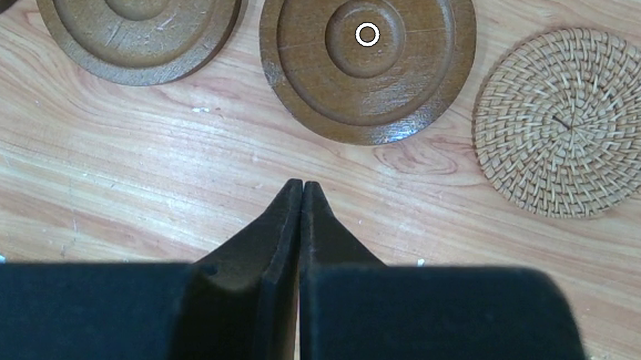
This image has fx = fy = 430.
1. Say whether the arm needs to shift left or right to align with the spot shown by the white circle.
right
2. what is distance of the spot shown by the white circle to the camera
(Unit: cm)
22.2 centimeters
